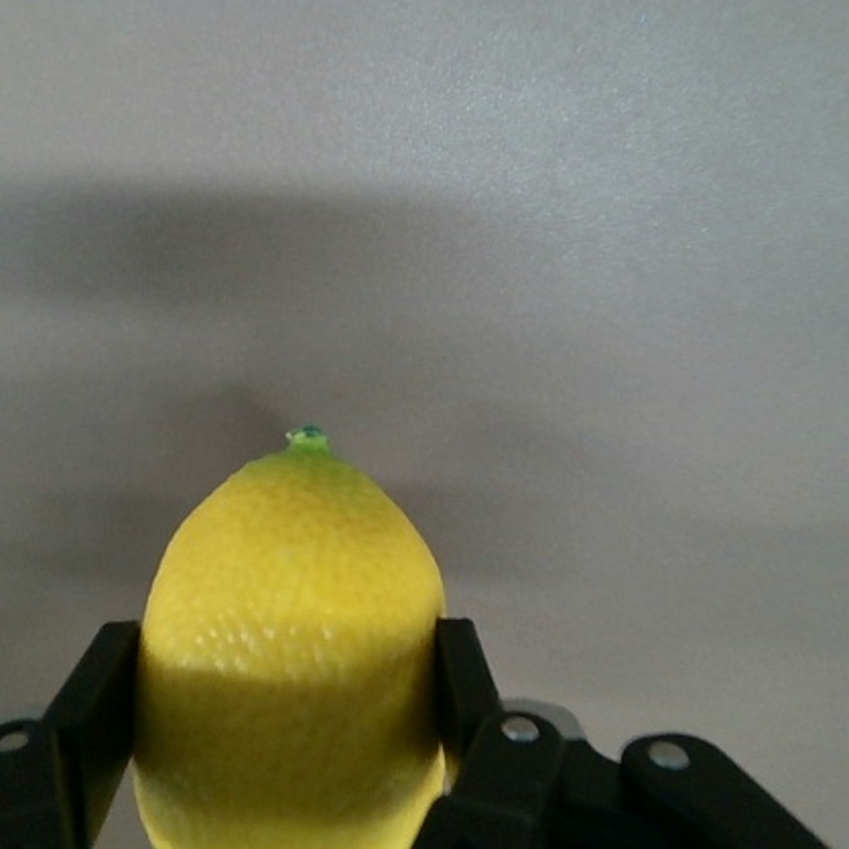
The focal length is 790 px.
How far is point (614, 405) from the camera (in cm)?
22.1
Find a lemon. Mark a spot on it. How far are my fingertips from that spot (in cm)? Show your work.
Where the fingertips would meet: pixel (288, 651), depth ~ 16.4 cm
Lemon: pixel (287, 736), depth ~ 13.0 cm
Forward = object depth - fingertip depth = 13.0 - 16.4 = -3.4 cm
Right of the fingertips ~ 0.2 cm
Down from the fingertips ~ 0.2 cm
Straight-line distance = sqrt(forward**2 + right**2 + down**2) = sqrt((-3.4)**2 + 0.2**2 + 0.2**2) = 3.4 cm
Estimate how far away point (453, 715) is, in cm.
12.5
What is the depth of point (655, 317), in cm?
21.5
